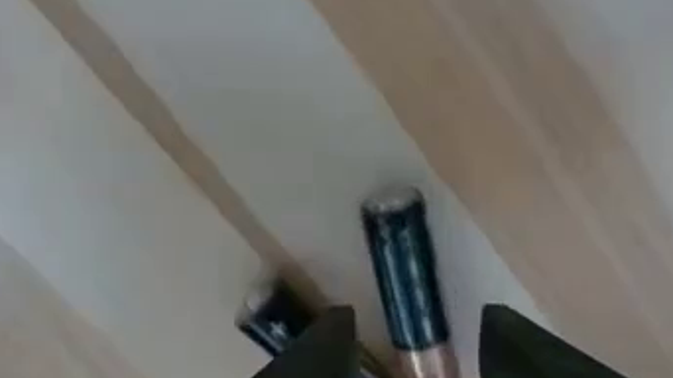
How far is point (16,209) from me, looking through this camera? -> 0.143 m
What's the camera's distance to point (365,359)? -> 0.149 m
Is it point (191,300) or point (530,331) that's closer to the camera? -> point (530,331)
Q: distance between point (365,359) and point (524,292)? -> 0.040 m
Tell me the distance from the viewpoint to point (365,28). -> 0.127 m
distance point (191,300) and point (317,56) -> 0.063 m
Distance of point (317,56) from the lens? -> 0.129 m
